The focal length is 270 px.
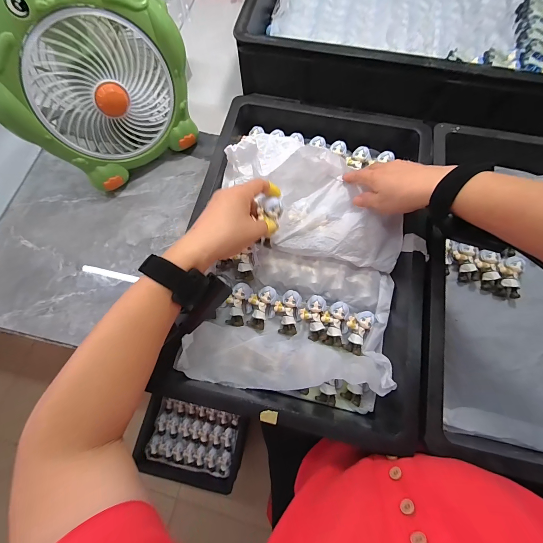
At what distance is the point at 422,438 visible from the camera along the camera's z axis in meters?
0.277

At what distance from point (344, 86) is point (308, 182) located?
0.255 metres

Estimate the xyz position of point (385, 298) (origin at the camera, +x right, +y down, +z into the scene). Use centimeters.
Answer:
(15.8, 3.8, 37.3)

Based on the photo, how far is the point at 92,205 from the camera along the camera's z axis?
492 mm

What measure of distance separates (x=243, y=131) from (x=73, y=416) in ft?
1.450

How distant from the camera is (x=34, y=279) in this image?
449 mm

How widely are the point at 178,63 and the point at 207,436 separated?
3.246 feet

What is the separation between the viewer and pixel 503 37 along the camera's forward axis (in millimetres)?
517

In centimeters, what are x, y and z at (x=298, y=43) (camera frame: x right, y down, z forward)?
(4.3, -36.8, 43.2)

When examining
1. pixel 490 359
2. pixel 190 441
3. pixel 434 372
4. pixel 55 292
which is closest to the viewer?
pixel 434 372

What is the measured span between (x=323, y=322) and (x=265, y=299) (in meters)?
0.090

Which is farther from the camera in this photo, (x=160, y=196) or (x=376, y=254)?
(x=160, y=196)

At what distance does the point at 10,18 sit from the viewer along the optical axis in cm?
27.8

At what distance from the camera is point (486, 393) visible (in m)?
0.355

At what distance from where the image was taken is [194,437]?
2.945 ft

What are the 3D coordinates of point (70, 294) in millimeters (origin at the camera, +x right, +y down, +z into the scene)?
(-328, 38, 437)

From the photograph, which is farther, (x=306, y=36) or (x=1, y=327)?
(x=306, y=36)

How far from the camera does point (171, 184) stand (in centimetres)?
49.0

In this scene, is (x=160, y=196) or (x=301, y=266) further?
(x=160, y=196)

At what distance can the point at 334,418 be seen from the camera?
0.355m

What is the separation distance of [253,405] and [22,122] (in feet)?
1.485

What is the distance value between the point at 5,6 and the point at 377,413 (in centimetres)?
61.5

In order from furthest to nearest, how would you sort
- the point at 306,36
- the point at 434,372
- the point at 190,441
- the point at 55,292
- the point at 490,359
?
the point at 190,441 > the point at 306,36 > the point at 55,292 > the point at 490,359 > the point at 434,372
